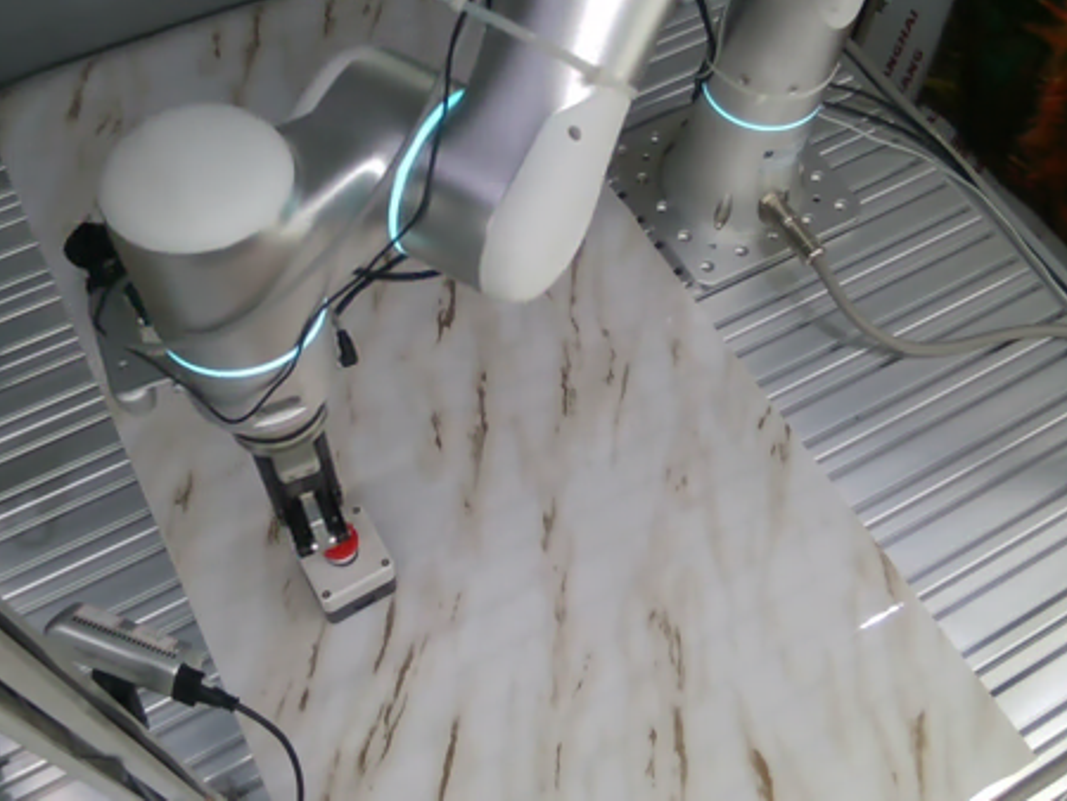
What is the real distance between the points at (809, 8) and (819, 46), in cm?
5.2
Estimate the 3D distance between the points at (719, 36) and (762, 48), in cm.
5.6
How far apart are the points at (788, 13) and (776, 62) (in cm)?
5.6
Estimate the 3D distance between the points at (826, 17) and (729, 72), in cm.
11.5
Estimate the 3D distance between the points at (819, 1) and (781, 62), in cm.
8.0
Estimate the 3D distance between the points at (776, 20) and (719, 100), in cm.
12.2
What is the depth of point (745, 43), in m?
1.02
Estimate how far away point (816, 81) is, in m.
1.05
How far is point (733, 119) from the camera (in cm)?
109.5
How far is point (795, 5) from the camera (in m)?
0.96
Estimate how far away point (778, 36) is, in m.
0.99
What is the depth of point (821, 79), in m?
1.05
